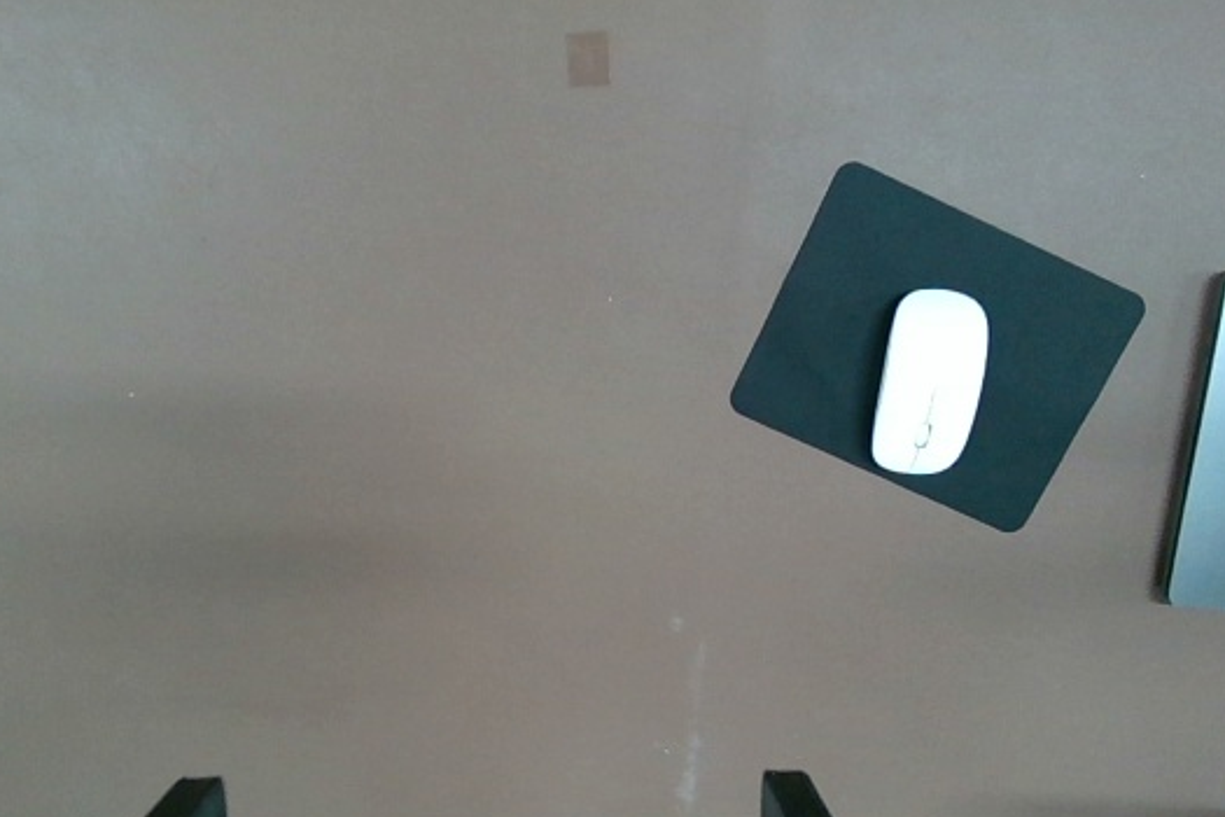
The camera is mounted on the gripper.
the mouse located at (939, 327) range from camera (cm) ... 52.5
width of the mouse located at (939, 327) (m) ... 0.059
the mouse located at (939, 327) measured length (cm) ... 10.9
